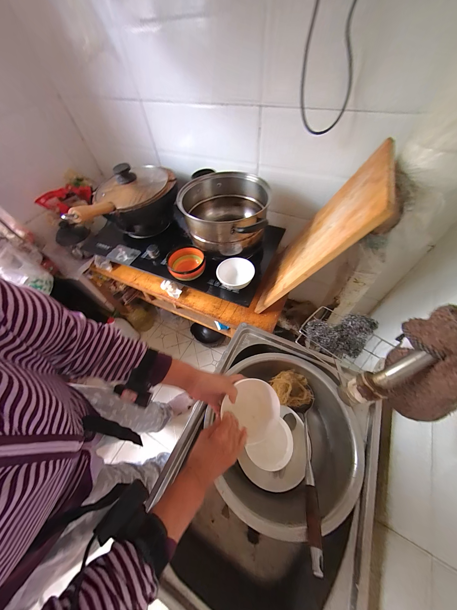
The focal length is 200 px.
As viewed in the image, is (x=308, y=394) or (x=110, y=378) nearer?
(x=110, y=378)

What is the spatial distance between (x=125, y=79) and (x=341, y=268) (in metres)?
0.93

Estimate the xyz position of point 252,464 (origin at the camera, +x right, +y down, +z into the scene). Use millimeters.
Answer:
(63, 423, 532)

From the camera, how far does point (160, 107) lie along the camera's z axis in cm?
66.9

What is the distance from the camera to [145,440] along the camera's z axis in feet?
3.55

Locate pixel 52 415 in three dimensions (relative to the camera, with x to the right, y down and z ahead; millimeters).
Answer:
(-214, 134, 244)

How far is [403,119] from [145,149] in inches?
34.07

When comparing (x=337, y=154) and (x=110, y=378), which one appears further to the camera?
(x=337, y=154)

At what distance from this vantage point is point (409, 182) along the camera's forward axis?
396 millimetres

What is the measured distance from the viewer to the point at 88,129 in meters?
0.86

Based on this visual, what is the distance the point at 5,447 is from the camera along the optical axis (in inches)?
7.44

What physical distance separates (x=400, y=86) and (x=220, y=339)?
1.21 metres

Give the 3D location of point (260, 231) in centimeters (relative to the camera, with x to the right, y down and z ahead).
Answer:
(9.5, -21.8, 59.8)

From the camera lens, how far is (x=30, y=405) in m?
0.22

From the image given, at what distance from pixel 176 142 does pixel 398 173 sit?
2.354 feet

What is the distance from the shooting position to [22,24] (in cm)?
57.5

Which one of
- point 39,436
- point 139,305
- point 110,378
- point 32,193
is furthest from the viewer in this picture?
point 139,305

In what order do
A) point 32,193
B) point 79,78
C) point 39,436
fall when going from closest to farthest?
point 39,436 < point 79,78 < point 32,193

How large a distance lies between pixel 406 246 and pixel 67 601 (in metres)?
0.78

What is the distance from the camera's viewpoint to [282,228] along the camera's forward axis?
2.545ft

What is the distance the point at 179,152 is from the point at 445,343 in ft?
3.08

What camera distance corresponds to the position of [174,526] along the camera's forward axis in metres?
0.29
